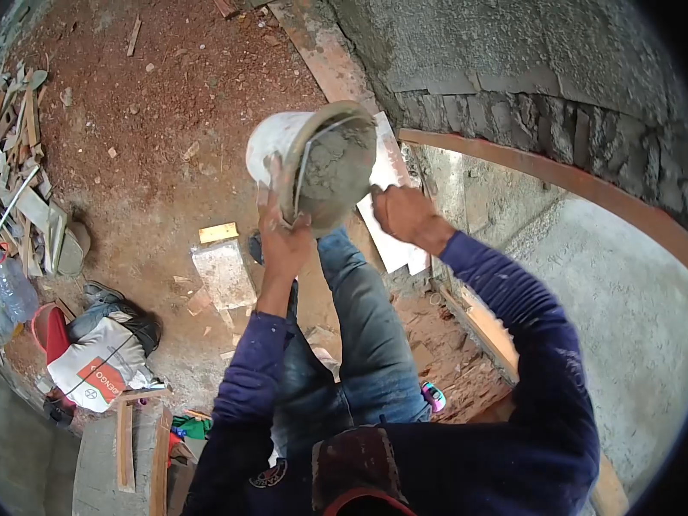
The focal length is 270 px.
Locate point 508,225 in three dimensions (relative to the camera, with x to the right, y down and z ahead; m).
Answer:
(1.020, -0.193, 1.394)

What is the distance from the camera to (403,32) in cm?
46.6

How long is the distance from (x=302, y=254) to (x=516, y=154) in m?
0.455

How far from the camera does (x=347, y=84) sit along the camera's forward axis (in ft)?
2.570

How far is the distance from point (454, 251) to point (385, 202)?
0.135 metres

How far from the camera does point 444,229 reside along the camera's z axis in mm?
378

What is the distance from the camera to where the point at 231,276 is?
1.015 meters

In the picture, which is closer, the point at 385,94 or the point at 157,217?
the point at 385,94

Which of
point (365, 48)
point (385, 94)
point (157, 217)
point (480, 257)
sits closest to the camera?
point (480, 257)

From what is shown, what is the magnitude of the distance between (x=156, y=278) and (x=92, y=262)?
0.384 metres

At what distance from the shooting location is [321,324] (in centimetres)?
130.6

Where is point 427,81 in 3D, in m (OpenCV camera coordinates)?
(0.229, -0.452, 0.551)

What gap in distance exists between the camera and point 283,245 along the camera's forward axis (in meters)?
0.343

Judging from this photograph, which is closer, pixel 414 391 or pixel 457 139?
pixel 414 391

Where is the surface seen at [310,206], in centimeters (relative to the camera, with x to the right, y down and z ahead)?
(-6.7, -10.4, 52.4)

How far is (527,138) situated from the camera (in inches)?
14.88

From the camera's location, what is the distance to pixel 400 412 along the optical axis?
0.451 metres

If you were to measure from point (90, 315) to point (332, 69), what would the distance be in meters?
1.463

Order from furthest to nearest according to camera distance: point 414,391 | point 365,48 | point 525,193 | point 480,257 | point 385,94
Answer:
point 525,193, point 385,94, point 365,48, point 414,391, point 480,257

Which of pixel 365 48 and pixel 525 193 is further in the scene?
pixel 525 193

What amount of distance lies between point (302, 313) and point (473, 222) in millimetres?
1030

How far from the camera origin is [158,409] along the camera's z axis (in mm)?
1312

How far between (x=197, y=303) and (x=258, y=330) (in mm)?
957
